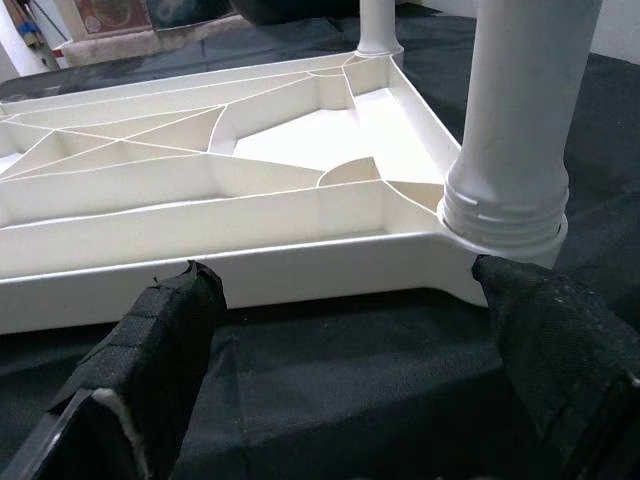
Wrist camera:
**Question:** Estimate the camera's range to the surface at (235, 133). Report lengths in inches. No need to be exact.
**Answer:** 13 in

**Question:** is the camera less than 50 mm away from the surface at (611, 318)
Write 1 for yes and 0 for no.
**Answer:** 0

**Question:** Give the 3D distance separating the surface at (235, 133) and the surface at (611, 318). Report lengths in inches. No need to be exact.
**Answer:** 12 in

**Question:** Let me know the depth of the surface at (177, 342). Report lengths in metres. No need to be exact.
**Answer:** 0.07 m

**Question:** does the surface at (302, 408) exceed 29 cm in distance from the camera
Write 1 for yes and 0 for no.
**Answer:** 0

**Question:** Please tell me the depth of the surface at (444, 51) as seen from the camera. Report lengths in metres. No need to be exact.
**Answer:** 0.50 m

